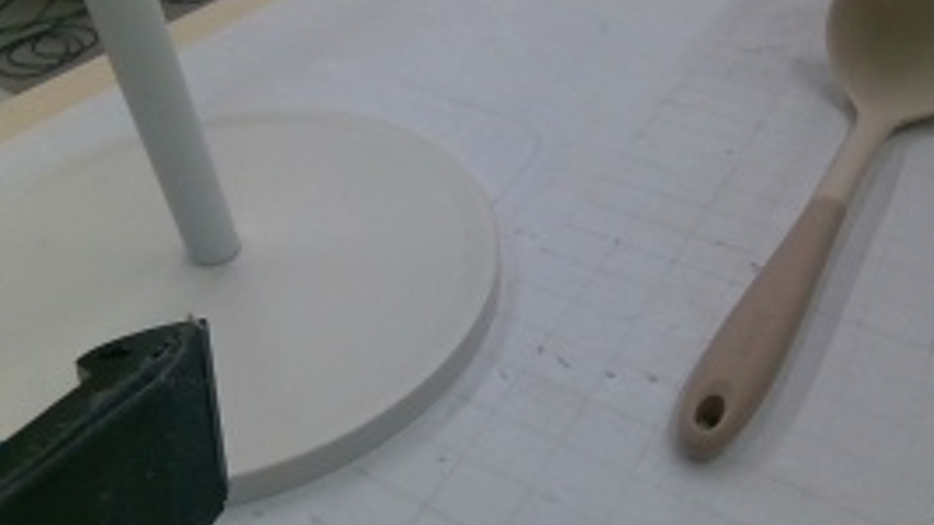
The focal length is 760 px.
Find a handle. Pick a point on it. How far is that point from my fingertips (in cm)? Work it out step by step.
Where the fingertips would meet: at (572, 361), depth ≈ 11.4 cm
Handle: at (736, 372), depth ≈ 23.7 cm
Forward = object depth − fingertip depth = 23.7 − 11.4 = 12.3 cm
Right of the fingertips ≈ 6.2 cm
Down from the fingertips ≈ 1.2 cm
Total distance = √(forward² + right² + down²) = √(12.3² + 6.2² + 1.2²) = 13.8 cm
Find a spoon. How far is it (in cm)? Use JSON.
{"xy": [925, 22], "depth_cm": 37.0}
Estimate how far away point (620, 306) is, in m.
0.280
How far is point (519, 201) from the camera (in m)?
0.328
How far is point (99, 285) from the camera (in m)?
0.272
